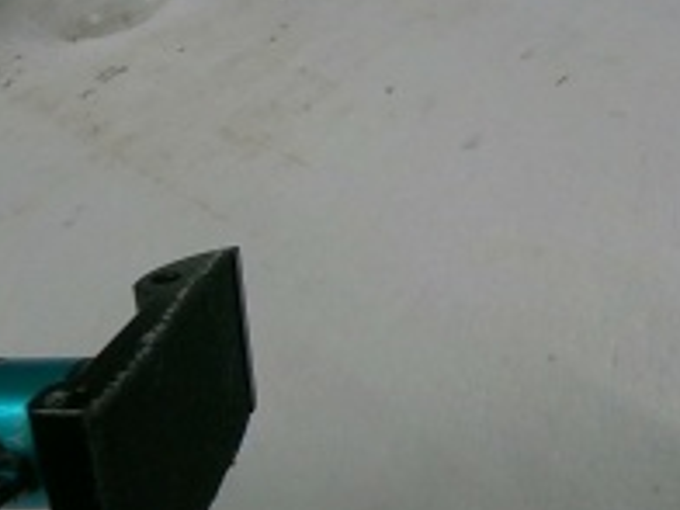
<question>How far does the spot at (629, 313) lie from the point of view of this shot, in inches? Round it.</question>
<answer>About 5 inches</answer>
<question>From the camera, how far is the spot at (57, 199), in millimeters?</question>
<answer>About 191 millimeters</answer>
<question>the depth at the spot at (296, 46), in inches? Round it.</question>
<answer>About 9 inches</answer>
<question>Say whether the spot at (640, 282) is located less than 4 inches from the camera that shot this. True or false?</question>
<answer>False</answer>
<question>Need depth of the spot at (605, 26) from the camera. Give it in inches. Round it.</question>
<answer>About 8 inches</answer>
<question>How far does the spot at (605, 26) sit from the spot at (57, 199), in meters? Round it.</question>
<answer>About 0.15 meters</answer>
